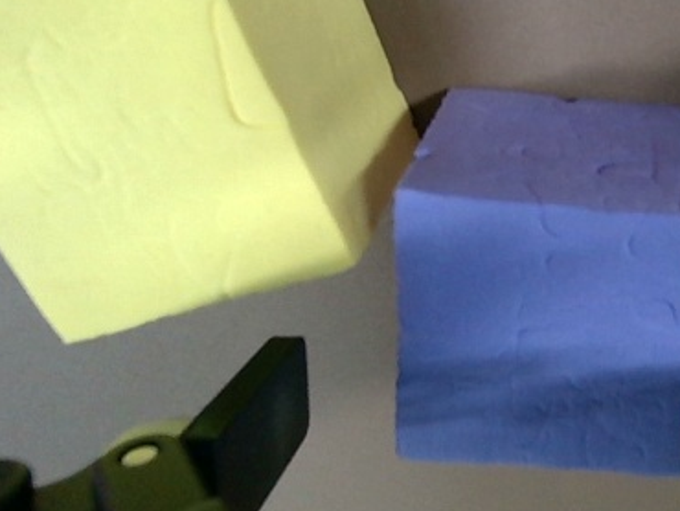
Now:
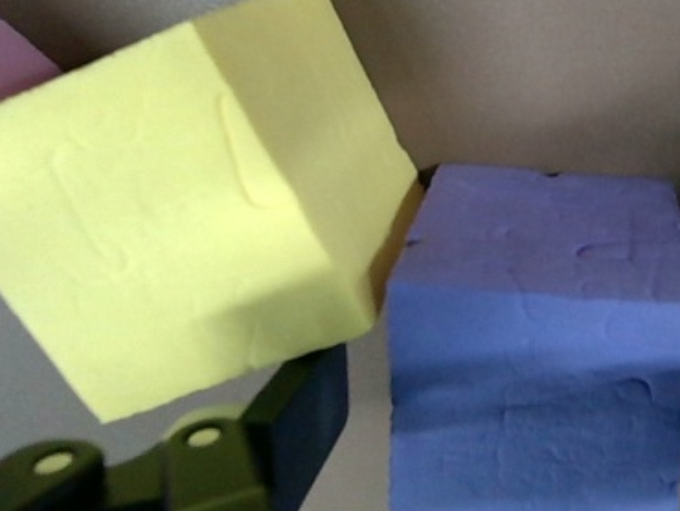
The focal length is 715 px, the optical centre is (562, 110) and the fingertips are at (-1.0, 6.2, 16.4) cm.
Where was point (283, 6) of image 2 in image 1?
out of view
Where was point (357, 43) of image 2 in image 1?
out of view
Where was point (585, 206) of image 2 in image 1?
[604, 129]
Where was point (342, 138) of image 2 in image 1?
[337, 64]
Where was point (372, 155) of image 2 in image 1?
[371, 88]
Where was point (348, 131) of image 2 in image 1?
[343, 57]
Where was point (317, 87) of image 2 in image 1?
[313, 6]
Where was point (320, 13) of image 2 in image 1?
out of view
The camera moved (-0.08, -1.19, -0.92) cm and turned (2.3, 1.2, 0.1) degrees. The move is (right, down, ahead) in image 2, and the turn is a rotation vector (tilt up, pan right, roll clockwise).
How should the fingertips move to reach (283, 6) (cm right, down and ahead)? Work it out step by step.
Match in image 1: out of view, so can't triangulate
Estimated depth ≈ 14.6 cm
Right of the camera = (x - centre x) · depth / focal length = (283 - 562) · 14.6 / 715 = -5.7 cm
Down from the camera = (y - centre y) · depth / focal length = (6 - 110) · 14.6 / 715 = -2.1 cm
Offset = (right, down, depth) - fingertips = (-5.7, -2.1, 14.6) - (-1.0, 6.2, 16.4) = (-4.7, -8.3, -1.8) cm
Would closing now pinch that exact spot? no
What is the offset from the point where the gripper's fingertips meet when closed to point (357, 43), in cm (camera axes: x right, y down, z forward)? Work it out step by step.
Match in image 1: out of view, so can't triangulate
Estimated depth ≈ 17.4 cm
Right of the camera = (x - centre x) · depth / focal length = (357 - 562) · 17.4 / 715 = -5.0 cm
Down from the camera = (y - centre y) · depth / focal length = (43 - 110) · 17.4 / 715 = -1.6 cm
Offset = (right, down, depth) - fingertips = (-5.0, -1.6, 17.4) - (-1.0, 6.2, 16.4) = (-4.0, -7.8, 1.0) cm
Would closing now pinch that exact spot? no
